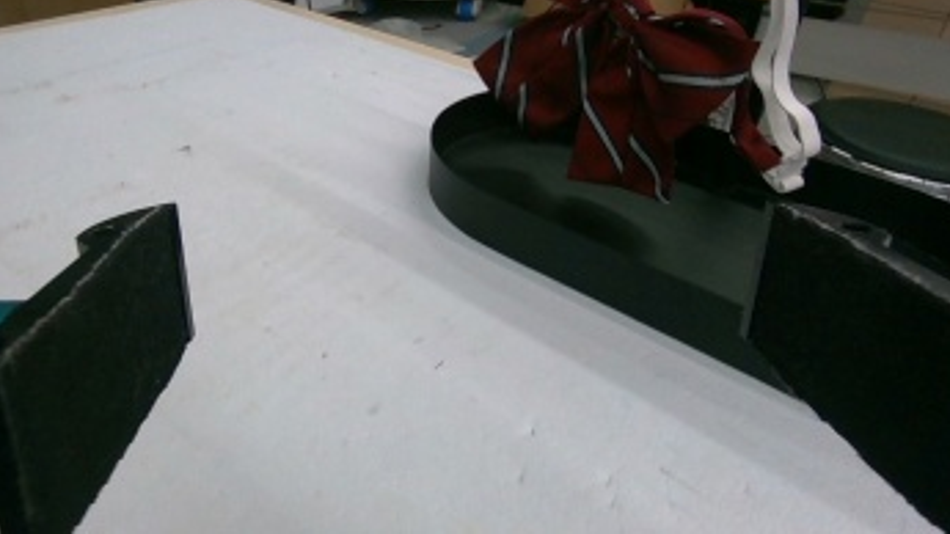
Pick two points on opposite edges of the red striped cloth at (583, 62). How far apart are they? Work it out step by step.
True span ≈ 13.6 cm
Endpoints: (490, 87), (735, 23)
Span in the image = √((735 - 490)² + (87 - 23)²) = 253 px
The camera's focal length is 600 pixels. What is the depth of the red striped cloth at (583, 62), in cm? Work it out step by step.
Depth = focal length × true span / span in the image = 600 × 13.6 / 253 = 32.3 cm
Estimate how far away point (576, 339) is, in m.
0.245
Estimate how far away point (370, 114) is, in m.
0.424
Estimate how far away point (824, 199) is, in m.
0.326
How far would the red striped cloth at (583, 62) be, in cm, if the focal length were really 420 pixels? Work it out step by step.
Depth = focal length × true span / span in the image = 420 × 13.6 / 253 = 22.6 cm
